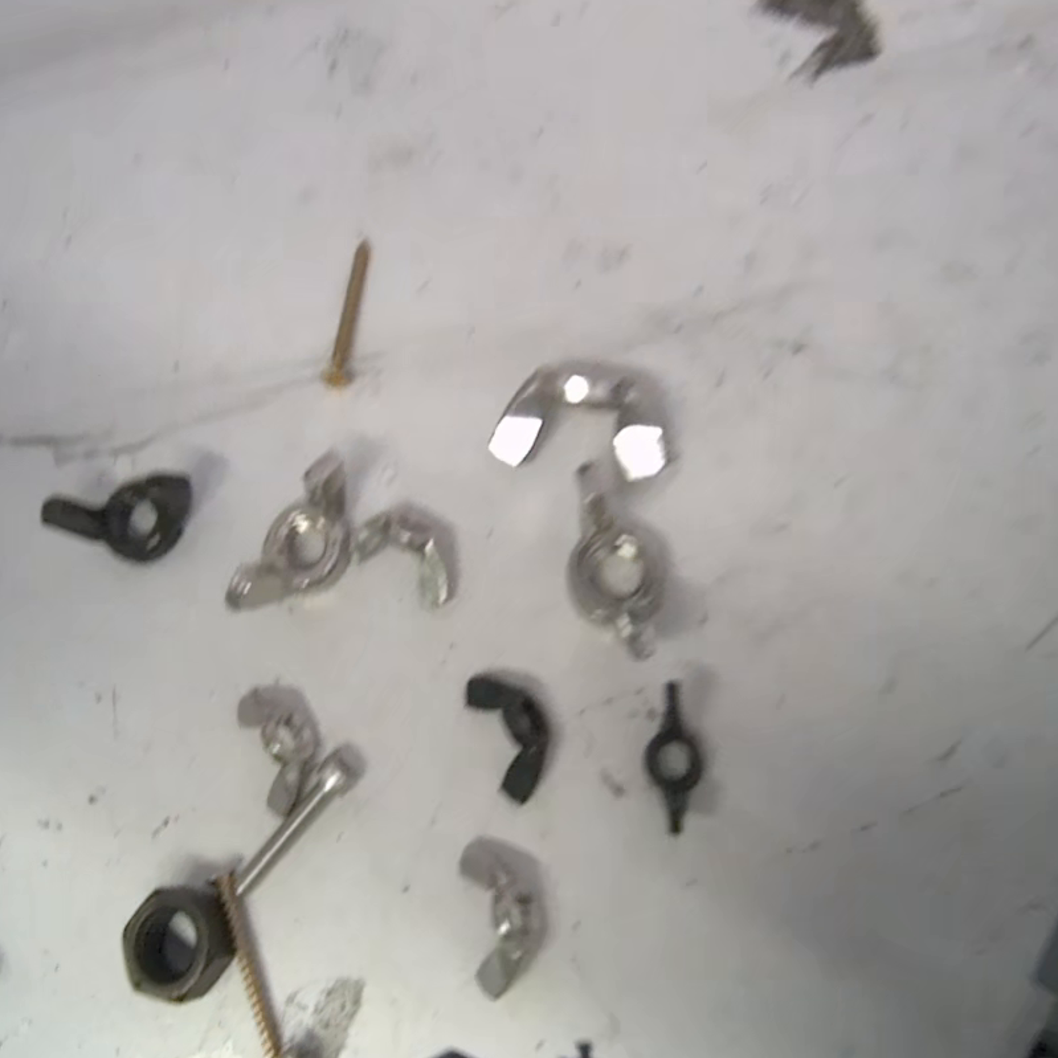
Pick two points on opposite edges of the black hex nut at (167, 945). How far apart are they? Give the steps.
Physical size ~ 2.4 cm
Edge pixels: (123, 954), (230, 933)
Apparent size = sqrt((230 - 123)**2 + (954 - 933)**2) = 109 px
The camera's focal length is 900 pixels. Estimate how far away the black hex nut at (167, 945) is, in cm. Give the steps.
Depth = focal length * physical size / apparent size = 900 * 2.4 / 109 = 19.8 cm
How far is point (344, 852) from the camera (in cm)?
19.9
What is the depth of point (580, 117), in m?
0.23
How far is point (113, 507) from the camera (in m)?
0.23
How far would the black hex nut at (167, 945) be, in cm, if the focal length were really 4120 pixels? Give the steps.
Depth = focal length * physical size / apparent size = 4120 * 2.4 / 109 = 90.7 cm
